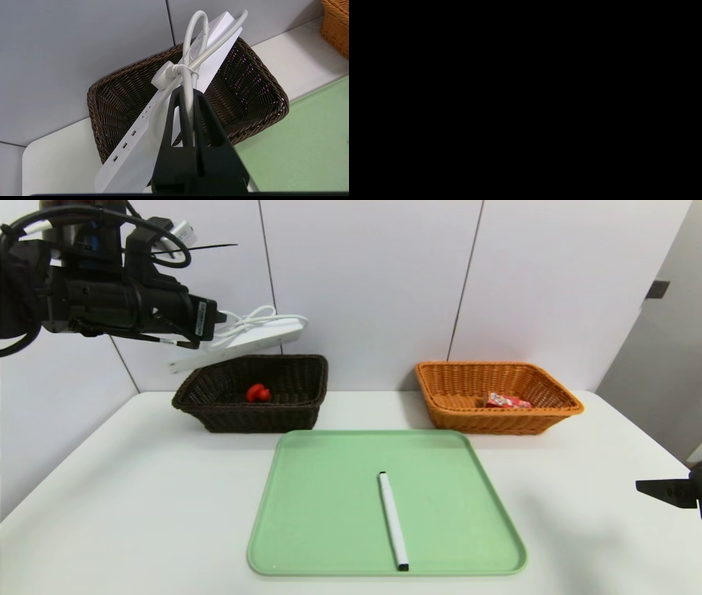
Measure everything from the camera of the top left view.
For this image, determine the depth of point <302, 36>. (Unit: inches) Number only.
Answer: 17.3
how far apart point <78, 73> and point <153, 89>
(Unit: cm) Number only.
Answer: 14.7
